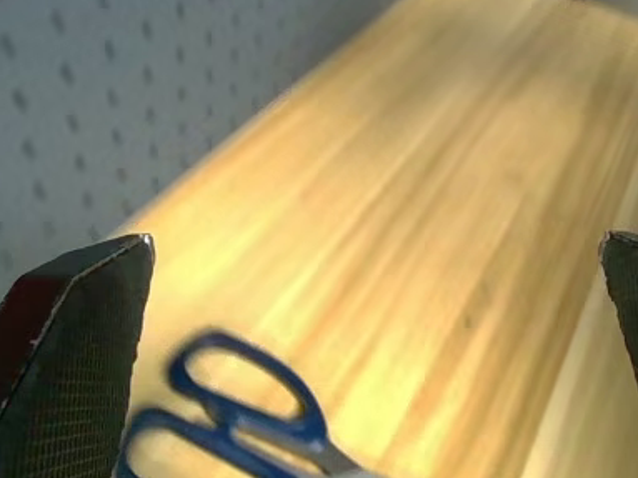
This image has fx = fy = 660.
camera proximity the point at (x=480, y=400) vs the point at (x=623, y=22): The point at (x=480, y=400)
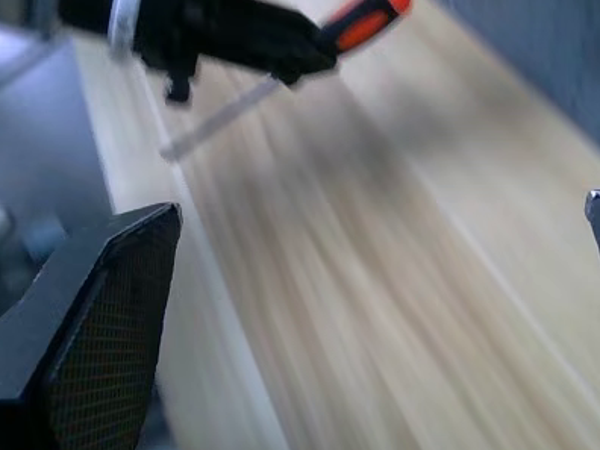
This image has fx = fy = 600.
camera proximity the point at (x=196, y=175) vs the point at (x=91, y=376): The point at (x=91, y=376)
